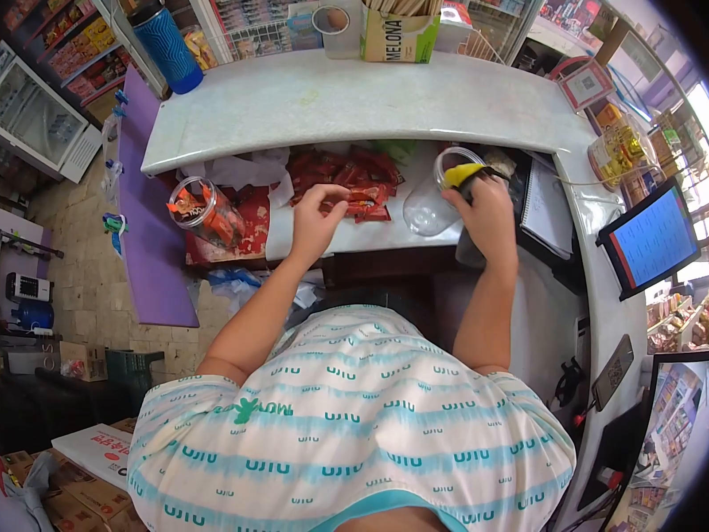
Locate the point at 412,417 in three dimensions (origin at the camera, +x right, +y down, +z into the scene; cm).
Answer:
(5.0, 12.3, 19.5)

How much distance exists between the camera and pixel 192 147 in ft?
1.280

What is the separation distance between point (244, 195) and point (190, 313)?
300mm

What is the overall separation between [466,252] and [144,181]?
63.4cm

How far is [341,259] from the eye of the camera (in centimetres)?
93.5

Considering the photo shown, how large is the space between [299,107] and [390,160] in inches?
9.89

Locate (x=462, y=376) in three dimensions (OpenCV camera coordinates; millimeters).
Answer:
(113, 111, 248)

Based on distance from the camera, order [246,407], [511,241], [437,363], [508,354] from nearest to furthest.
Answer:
[246,407] → [437,363] → [511,241] → [508,354]

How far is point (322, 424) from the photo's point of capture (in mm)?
185

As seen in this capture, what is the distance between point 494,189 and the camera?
27.8cm

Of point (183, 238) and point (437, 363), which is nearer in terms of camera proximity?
point (437, 363)

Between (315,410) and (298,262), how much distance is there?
0.241 m

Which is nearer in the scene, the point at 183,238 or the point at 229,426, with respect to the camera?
the point at 229,426

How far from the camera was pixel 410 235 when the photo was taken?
0.589 meters

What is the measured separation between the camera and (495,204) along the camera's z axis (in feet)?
0.899

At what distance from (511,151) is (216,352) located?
681 mm

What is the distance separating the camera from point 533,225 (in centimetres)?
47.5

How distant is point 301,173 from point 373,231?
0.208 meters

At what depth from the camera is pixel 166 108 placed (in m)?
0.408

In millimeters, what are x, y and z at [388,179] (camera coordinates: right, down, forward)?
(76, -190, 580)

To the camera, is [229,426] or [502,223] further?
[502,223]

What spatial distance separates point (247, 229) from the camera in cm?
57.6

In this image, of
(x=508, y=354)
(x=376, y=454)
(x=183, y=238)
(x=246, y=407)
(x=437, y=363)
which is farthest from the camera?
(x=183, y=238)
